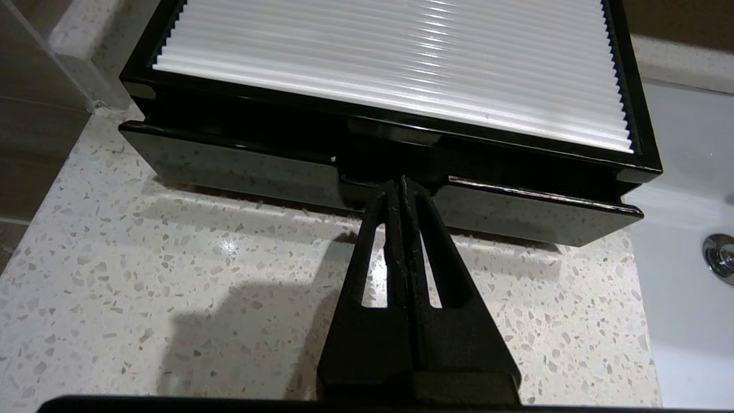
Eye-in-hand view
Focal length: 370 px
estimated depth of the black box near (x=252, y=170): 160 mm
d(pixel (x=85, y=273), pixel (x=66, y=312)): 18 mm
